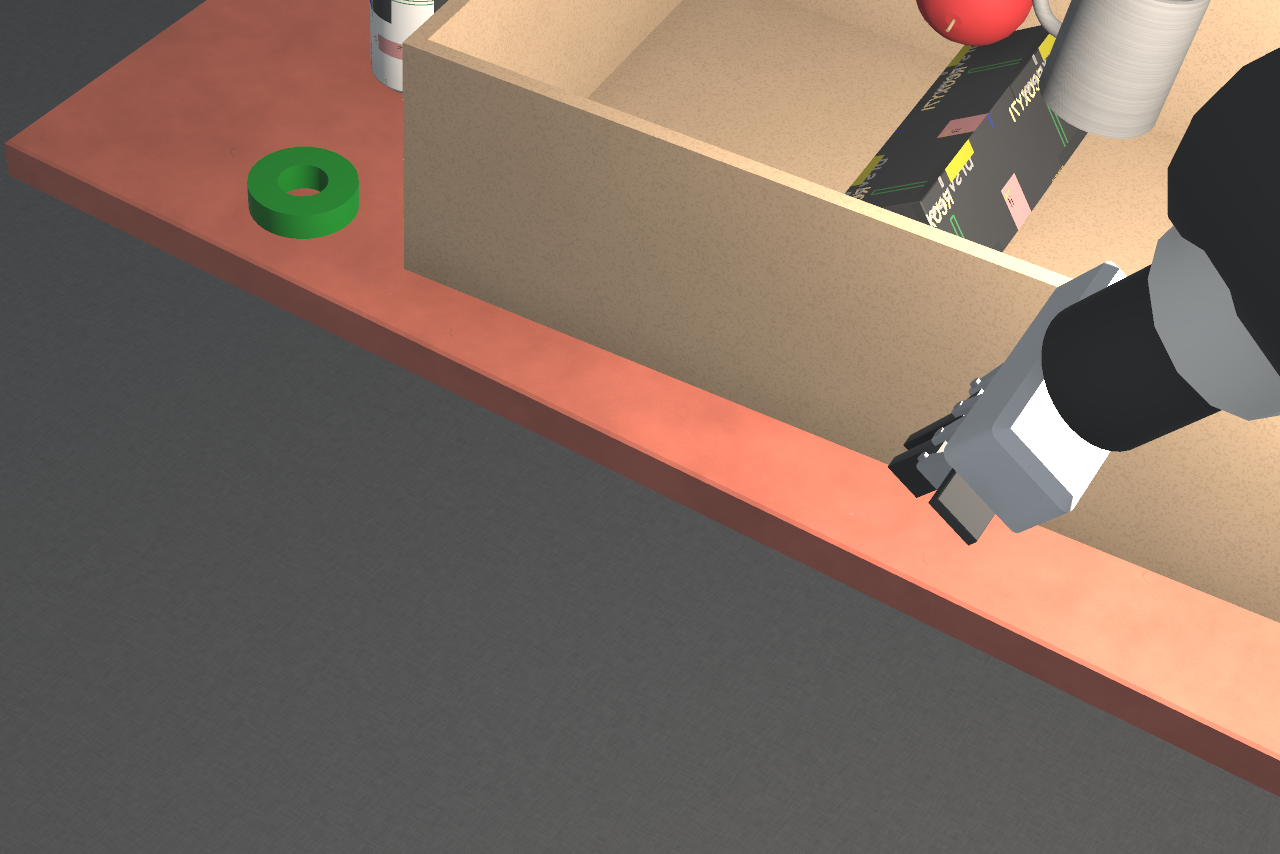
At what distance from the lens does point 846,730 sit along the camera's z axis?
227.4 cm

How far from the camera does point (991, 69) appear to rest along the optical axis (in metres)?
1.68

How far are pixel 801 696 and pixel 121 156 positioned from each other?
866 mm

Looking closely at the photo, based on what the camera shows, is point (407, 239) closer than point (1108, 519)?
No

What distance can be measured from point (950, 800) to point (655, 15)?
2.502ft

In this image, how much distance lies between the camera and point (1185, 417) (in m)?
0.96

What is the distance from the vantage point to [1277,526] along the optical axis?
1.42 metres

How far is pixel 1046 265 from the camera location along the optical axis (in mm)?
1668

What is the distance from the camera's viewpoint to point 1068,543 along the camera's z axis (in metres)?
1.49

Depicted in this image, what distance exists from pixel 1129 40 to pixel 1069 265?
0.16 m

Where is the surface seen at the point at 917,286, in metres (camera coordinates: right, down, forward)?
(0.151, -0.077, 1.439)

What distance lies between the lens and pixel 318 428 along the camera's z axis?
8.237ft

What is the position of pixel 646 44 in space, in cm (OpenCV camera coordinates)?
(0.4, -26.4, 181.9)

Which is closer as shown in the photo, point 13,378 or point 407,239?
point 407,239

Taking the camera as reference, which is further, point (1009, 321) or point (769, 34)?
point (769, 34)

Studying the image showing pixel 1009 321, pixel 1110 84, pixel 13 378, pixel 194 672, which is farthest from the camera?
pixel 13 378

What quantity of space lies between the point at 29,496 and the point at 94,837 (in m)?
0.40

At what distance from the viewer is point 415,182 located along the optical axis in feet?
5.20

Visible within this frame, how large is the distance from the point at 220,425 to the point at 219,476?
69 millimetres

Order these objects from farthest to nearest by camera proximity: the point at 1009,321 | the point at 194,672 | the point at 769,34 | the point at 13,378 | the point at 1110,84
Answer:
1. the point at 13,378
2. the point at 194,672
3. the point at 769,34
4. the point at 1110,84
5. the point at 1009,321

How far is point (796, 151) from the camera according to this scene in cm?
174.0

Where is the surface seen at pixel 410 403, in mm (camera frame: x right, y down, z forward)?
(-221, -23, 2543)

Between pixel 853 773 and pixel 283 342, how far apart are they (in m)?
0.74
